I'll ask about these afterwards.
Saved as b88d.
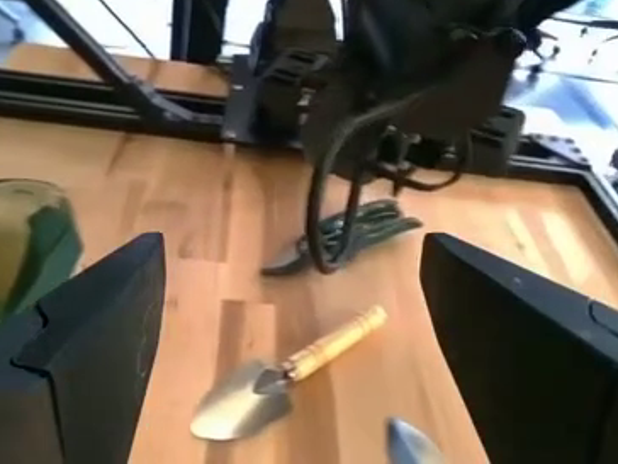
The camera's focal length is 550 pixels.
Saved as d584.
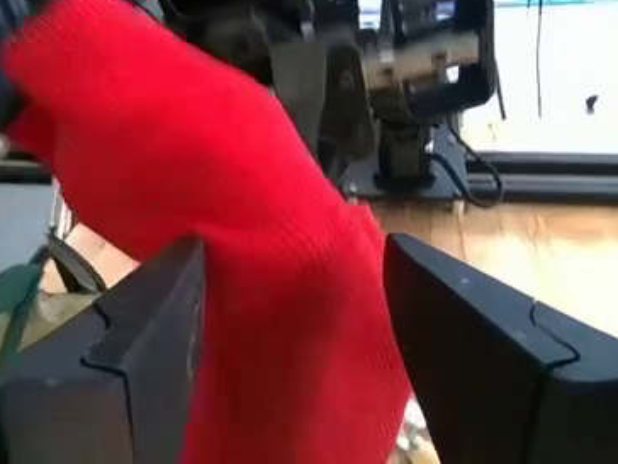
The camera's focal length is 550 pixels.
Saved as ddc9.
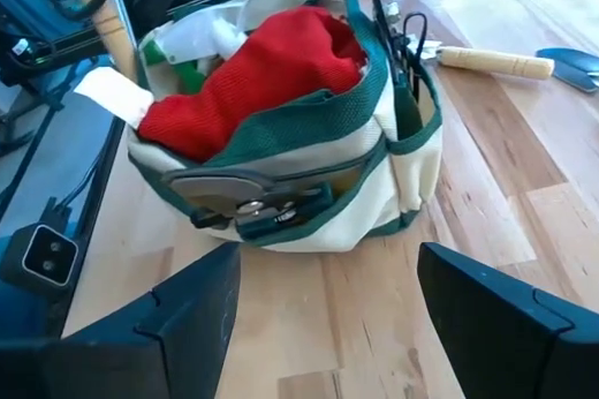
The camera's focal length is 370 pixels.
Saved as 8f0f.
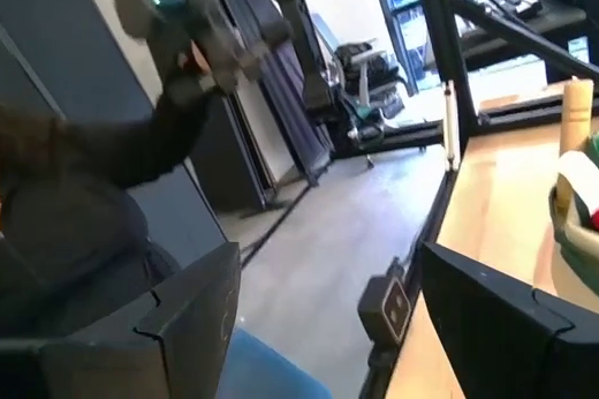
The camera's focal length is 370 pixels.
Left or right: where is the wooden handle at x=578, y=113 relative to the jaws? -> right
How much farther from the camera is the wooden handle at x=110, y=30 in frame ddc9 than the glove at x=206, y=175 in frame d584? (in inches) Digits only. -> 4.5
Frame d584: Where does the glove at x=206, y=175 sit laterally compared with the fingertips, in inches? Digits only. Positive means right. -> -0.8
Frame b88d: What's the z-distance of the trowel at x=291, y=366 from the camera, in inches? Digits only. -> 15.6
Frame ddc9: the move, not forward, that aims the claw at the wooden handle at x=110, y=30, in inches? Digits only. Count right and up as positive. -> -5.0, 2.7
